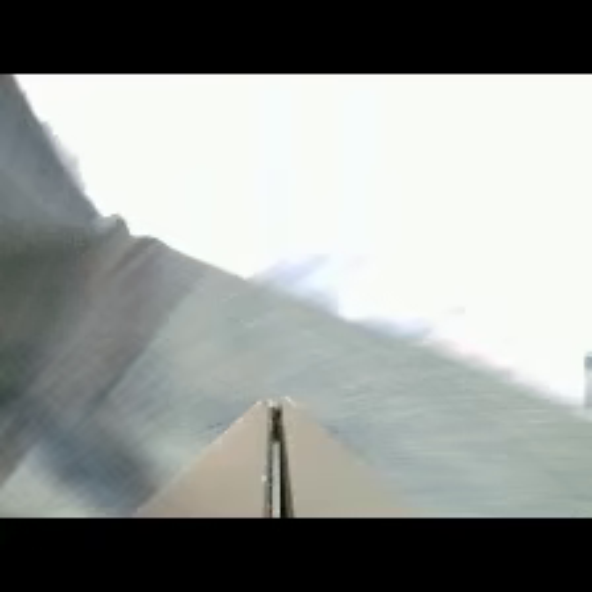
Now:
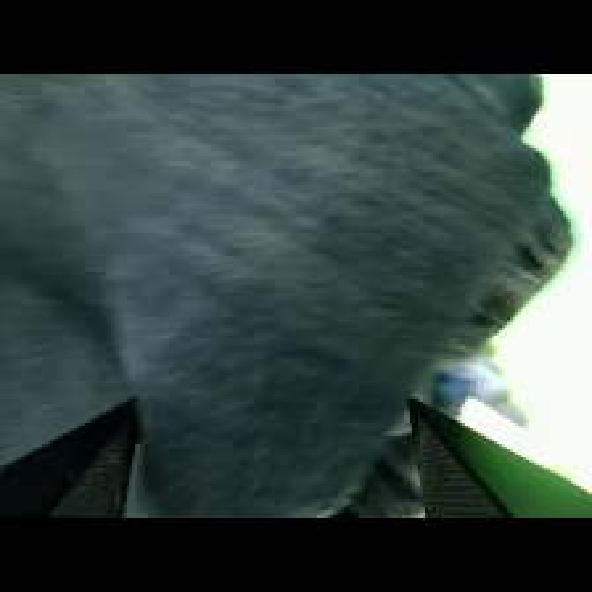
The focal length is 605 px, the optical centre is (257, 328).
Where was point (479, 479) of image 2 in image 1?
on the gripper
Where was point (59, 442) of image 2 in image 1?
on the gripper
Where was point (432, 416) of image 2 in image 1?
on the gripper
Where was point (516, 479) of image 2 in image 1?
on the gripper
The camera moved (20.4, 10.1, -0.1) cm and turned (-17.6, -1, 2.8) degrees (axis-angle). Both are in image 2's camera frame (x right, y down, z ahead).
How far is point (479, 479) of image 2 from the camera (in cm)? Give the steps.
Same point in image 1: it moves with the camera, so can't triangulate
Depth by eye ≈ 11.6 cm
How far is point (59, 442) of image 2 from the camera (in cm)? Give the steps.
Same point in image 1: it moves with the camera, so can't triangulate
Depth by eye ≈ 13.4 cm
